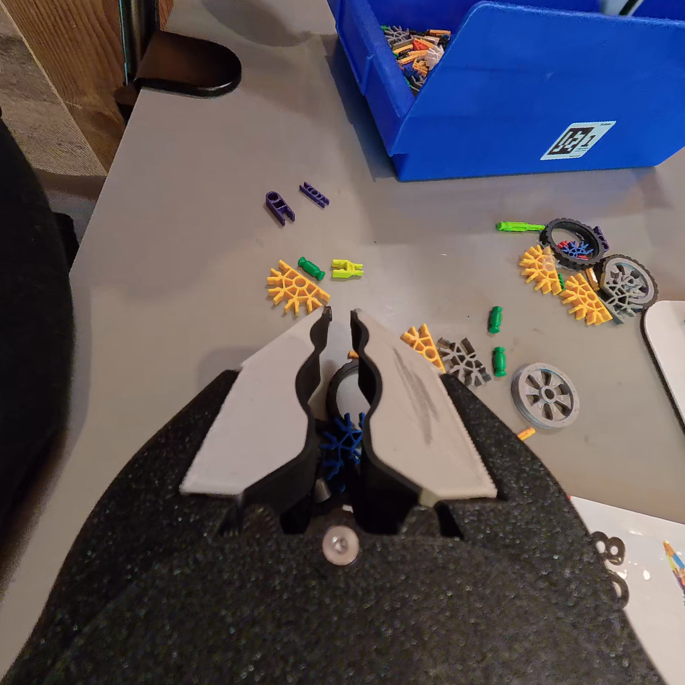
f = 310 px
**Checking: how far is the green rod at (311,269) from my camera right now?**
approx. 18.9cm

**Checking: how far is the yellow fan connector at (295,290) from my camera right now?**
approx. 18.4cm

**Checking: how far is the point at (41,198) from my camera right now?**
approx. 15.4cm

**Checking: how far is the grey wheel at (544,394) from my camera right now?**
approx. 18.7cm

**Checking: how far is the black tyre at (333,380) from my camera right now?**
approx. 16.5cm

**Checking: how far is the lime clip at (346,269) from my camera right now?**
approx. 19.5cm

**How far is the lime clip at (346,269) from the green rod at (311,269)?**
approx. 2.2cm

